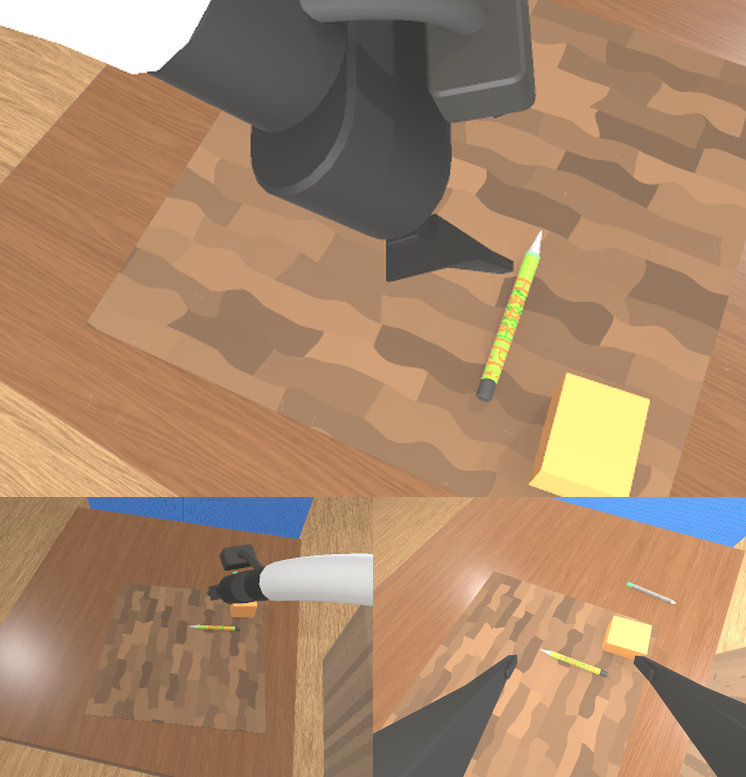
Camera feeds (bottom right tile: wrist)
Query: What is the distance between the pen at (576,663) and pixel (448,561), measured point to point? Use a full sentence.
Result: distance from the pen at (576,663) to pixel (448,561) is roughly 17.4 in
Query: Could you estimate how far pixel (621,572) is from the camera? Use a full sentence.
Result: Pixel (621,572) sits 13.4 in from the camera.
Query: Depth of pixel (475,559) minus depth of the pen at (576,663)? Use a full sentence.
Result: The depth offset of pixel (475,559) relative to the pen at (576,663) is 5.0 in.
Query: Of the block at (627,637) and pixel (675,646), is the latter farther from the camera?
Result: Yes.
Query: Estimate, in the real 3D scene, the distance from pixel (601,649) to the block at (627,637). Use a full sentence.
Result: The Euclidean distance from pixel (601,649) to the block at (627,637) measures 2.2 in.
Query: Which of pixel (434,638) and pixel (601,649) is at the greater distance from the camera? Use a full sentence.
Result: Comparing pixel (601,649) and pixel (434,638), the more distant object is pixel (434,638).
